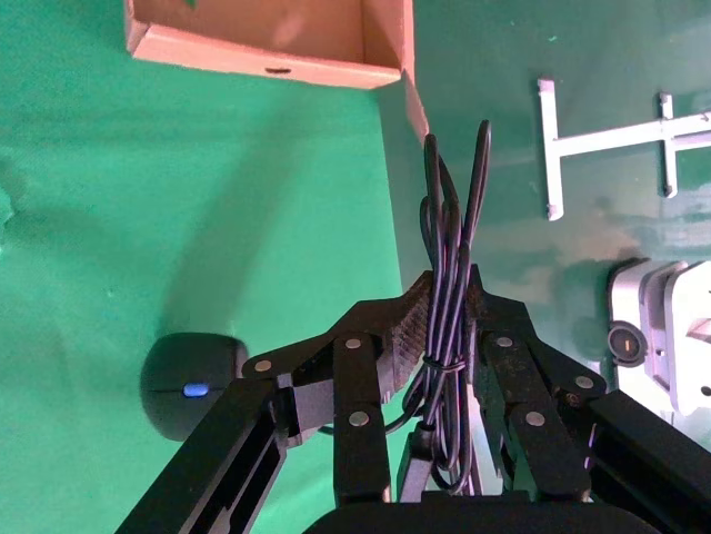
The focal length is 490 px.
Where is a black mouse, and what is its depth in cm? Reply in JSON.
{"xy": [194, 361], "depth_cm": 30.9}
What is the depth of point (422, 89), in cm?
43.8
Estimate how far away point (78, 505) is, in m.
0.291
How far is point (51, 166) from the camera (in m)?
0.276
